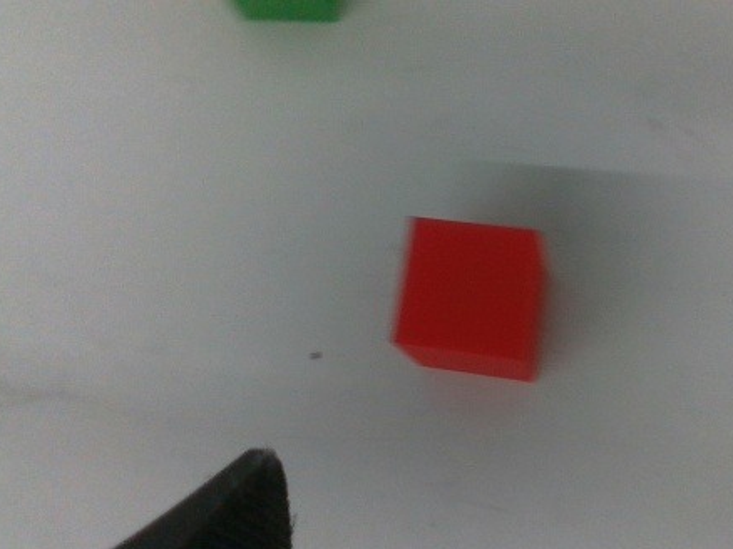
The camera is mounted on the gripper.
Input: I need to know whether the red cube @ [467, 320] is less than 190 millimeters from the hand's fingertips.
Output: Yes.
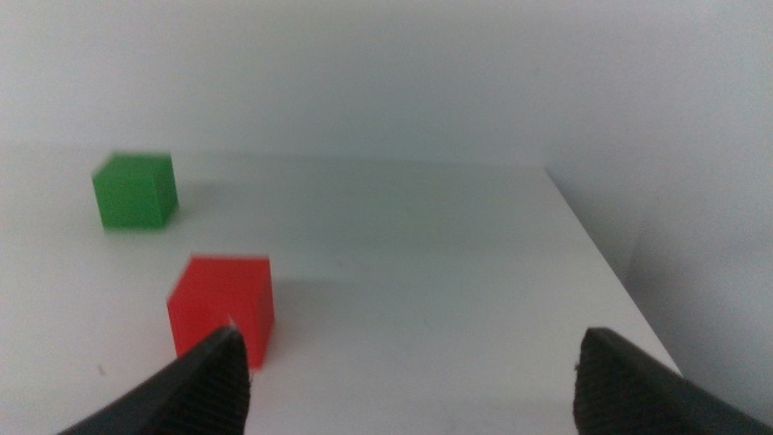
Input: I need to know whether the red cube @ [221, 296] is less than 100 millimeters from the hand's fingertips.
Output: No.
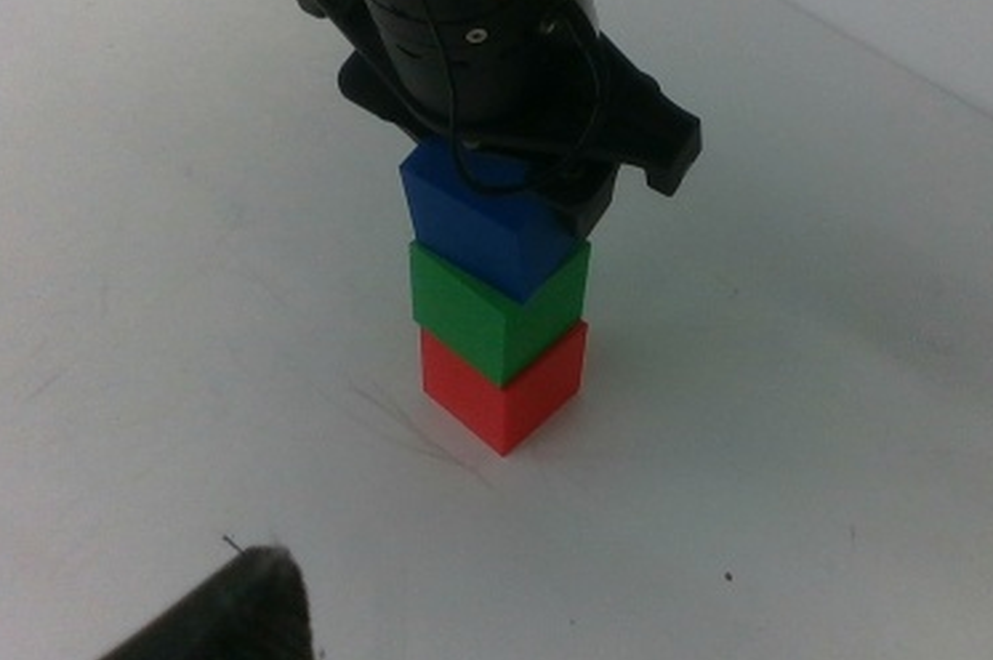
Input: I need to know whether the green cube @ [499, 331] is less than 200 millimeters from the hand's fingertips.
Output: No.
